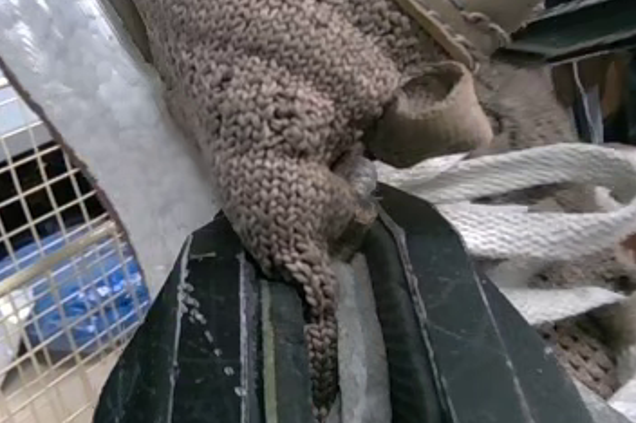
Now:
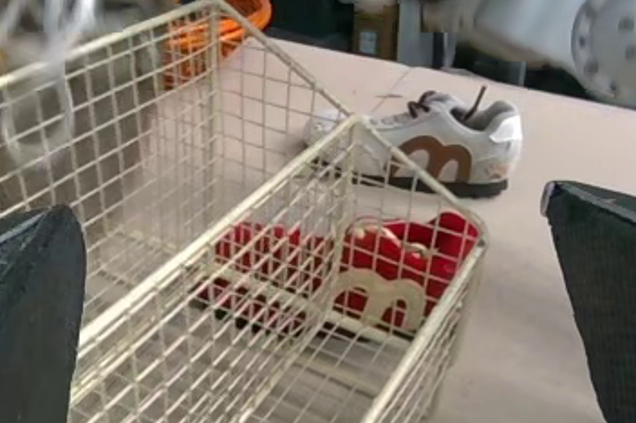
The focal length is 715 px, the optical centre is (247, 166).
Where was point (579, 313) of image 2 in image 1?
on the gripper
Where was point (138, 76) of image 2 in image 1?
hidden
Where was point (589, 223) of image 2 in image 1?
on the gripper
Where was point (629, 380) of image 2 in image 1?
on the gripper
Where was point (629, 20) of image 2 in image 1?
out of view
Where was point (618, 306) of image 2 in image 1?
on the gripper
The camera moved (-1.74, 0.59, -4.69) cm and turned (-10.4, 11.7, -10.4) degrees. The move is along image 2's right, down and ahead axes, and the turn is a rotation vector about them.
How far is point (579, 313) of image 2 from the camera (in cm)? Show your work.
Same point in image 1: it moves with the camera, so can't triangulate
Depth: about 9.4 cm
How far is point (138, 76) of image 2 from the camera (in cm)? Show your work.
Same point in image 1: hidden, so can't triangulate
Depth: about 28.8 cm
